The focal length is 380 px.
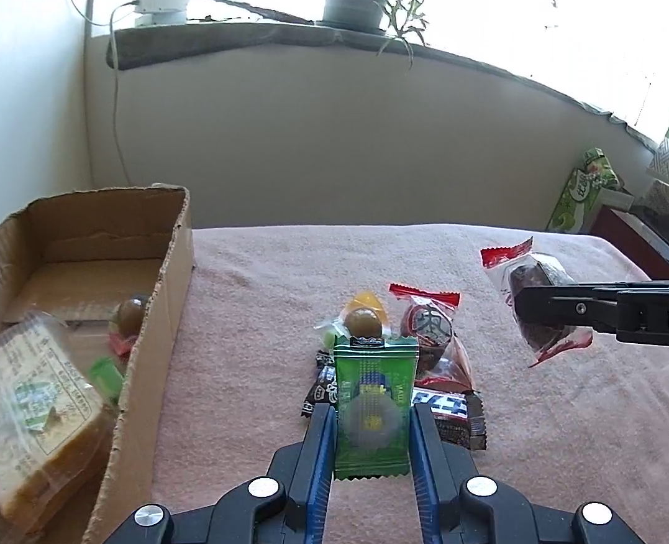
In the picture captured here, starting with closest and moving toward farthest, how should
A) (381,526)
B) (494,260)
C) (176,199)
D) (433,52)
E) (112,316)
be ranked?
(381,526) → (494,260) → (112,316) → (176,199) → (433,52)

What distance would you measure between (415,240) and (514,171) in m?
0.661

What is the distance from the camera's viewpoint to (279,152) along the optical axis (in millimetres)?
722

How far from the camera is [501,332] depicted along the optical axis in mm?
277

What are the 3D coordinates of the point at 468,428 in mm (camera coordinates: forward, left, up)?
(187, -73, -85)

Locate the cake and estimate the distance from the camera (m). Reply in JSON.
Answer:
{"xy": [529, 280], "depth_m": 0.182}

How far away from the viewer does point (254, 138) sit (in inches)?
27.36

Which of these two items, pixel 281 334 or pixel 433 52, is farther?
pixel 433 52

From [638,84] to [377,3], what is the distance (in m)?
1.953

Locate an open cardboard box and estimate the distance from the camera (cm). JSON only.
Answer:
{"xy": [166, 301], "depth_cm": 19.6}

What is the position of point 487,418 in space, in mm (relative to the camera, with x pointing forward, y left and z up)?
(210, -94, -89)

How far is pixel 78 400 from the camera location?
0.457 feet

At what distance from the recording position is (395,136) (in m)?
0.755

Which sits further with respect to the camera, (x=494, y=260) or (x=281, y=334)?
(x=281, y=334)

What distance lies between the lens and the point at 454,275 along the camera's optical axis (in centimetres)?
33.3

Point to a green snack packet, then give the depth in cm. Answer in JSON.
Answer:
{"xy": [374, 376], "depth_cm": 10.6}

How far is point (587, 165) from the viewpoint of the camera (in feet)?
2.817

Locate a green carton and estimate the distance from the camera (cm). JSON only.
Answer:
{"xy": [582, 196], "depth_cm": 87.6}

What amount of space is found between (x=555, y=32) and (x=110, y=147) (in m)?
1.838

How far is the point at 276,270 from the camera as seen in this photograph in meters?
0.304

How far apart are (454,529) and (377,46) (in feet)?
2.470
